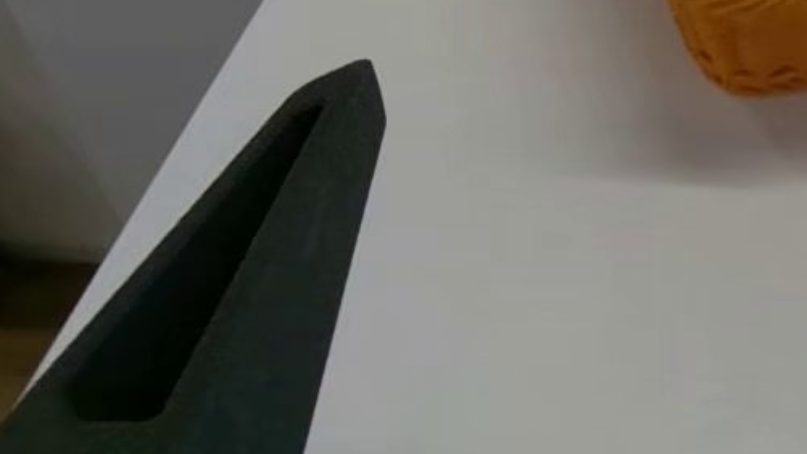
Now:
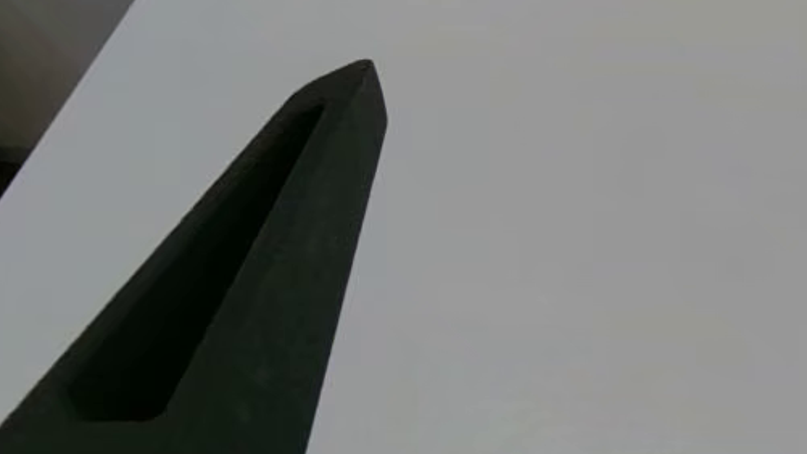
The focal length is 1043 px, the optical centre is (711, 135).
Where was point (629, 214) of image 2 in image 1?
[621, 346]
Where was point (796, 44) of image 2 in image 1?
[775, 178]
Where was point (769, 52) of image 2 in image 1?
[750, 187]
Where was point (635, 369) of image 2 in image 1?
out of view
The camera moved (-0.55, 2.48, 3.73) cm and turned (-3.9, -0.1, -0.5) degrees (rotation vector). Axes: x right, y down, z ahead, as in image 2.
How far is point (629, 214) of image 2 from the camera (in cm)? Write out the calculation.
Match in image 1: (621, 346)
Lens distortion: small
Corrected for the turn = (621, 346) rotated by (3.9, 0.1, 0.5) degrees = (622, 272)
Shift in y = 272 − 214 = 58 px
Pixels from centre = 272 − 135 = 137 px
Depth = (focal length × move down − pixels from centre × move ahead) ÷ shift = (1043 × 2.48 − 137 × 3.73) ÷ 58 = (2586.64 − 511.01) ÷ 58 = 2075.63 ÷ 58 = 35.8 cm
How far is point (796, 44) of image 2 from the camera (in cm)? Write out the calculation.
Match in image 1: (775, 178)
Lens distortion: small
Corrected for the turn = (775, 178) rotated by (3.9, 0.1, 0.5) degrees = (777, 108)
Shift in y = 108 − 44 = 64 px
Pixels from centre = 108 − 135 = -27 px
Depth = (focal length × move down − pixels from centre × move ahead) ÷ shift = (1043 × 2.48 − (-27) × 3.73) ÷ 64 = (2586.64 − (-100.71)) ÷ 64 = 2687.35 ÷ 64 = 42.0 cm
